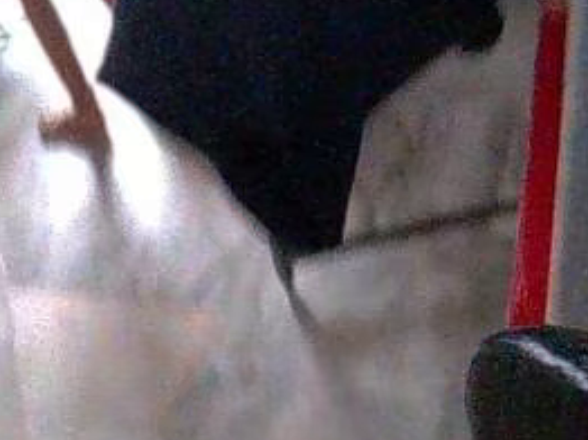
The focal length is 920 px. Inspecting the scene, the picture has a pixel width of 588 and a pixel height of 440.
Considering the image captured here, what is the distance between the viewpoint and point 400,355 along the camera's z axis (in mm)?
1069

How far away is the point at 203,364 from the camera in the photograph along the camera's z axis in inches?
43.63

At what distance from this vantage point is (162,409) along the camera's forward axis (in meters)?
1.060

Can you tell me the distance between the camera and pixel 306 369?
1.074 m

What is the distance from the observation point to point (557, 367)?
3.45 inches

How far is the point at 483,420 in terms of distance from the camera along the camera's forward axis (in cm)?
10.4

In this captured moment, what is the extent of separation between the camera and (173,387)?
1085 millimetres

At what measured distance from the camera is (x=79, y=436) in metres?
1.044

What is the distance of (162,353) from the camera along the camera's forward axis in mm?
1133
